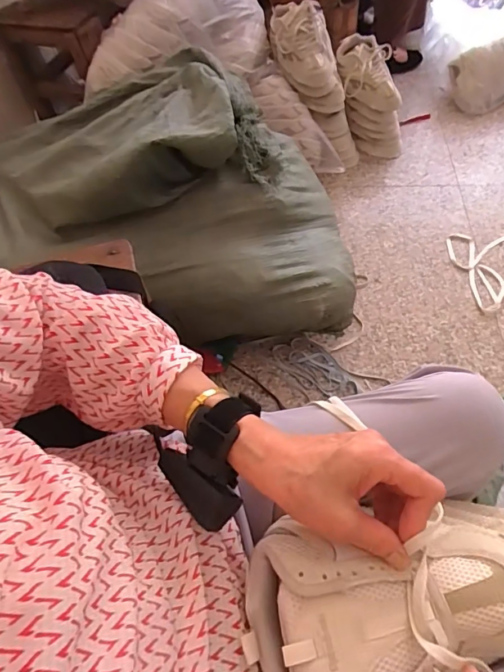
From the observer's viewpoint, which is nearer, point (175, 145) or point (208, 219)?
point (175, 145)

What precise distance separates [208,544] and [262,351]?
0.661 m

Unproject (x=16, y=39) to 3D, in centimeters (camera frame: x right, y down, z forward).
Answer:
(-50.6, -64.3, 95.5)

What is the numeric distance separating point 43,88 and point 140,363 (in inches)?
40.97

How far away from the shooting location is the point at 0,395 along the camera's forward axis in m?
0.315

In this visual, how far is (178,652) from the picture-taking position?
29.1 centimetres

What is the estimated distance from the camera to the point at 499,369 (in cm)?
91.0

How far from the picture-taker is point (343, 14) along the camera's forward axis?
1.256m

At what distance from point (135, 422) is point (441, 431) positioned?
0.261 m

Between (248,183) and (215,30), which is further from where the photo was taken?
(215,30)

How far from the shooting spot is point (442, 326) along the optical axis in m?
0.973

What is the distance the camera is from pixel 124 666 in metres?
0.244

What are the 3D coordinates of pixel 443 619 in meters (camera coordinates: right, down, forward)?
(0.132, 0.193, 0.307)

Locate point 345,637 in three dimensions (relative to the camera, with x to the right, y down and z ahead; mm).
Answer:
(61, 194, 297)

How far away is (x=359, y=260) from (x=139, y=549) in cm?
90.9

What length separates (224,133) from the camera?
66.3 centimetres

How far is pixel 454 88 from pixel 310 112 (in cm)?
56.4

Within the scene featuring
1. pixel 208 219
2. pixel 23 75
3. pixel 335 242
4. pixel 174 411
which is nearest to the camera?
pixel 174 411

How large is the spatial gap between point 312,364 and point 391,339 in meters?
0.190

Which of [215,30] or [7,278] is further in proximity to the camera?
[215,30]

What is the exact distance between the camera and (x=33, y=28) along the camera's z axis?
2.999 ft

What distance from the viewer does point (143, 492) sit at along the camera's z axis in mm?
363

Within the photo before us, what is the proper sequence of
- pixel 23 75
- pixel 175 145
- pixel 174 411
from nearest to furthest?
1. pixel 174 411
2. pixel 175 145
3. pixel 23 75
